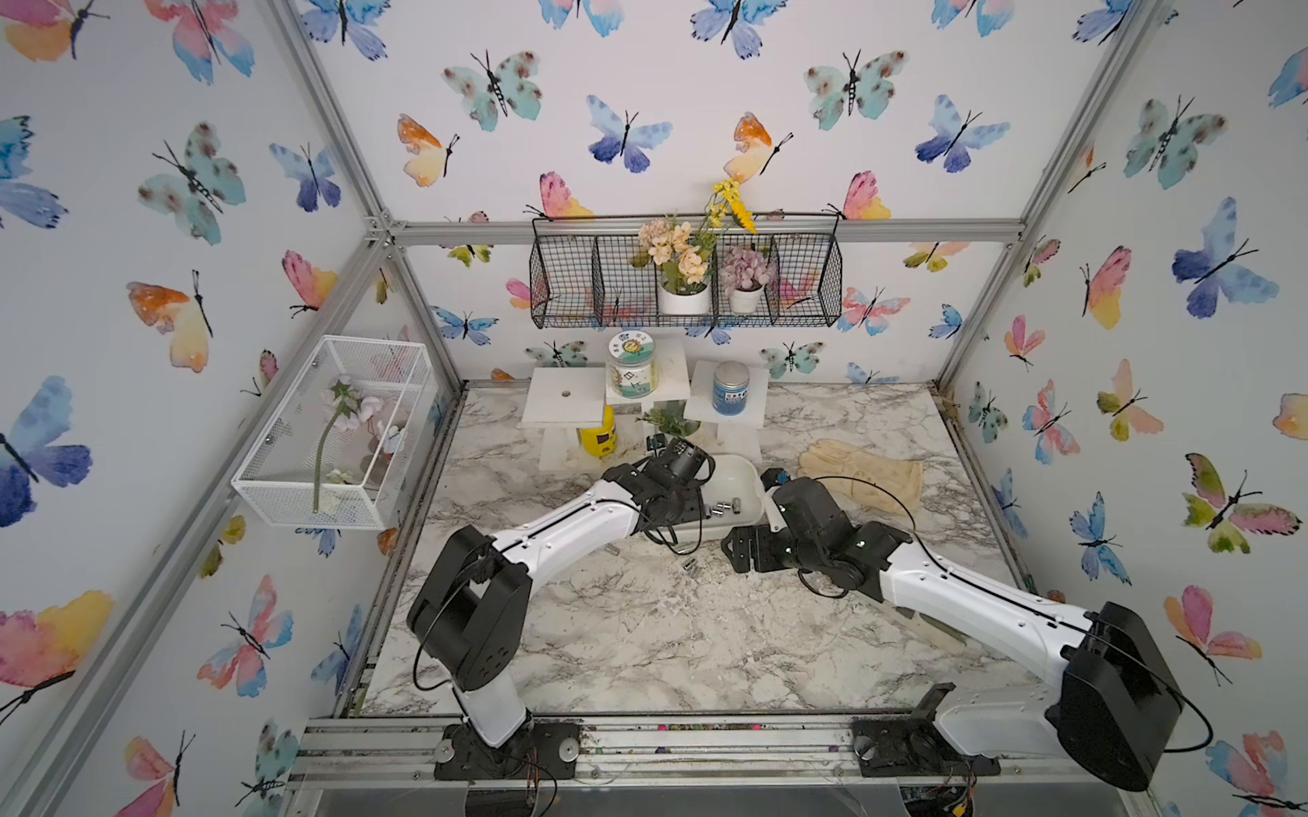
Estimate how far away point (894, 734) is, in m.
0.76
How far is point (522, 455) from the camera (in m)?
1.10
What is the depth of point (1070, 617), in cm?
45.2
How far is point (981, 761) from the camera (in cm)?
74.0
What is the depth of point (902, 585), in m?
0.55
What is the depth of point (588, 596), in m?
0.91
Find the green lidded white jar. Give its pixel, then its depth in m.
(631, 353), 0.841 m
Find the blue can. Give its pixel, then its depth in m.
(729, 382), 0.906 m
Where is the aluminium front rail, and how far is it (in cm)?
(613, 754), 76.2 cm
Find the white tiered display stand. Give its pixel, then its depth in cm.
(558, 403), 99.2 cm
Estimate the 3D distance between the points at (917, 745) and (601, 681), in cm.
45.9
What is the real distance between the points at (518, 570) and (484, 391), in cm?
85.9
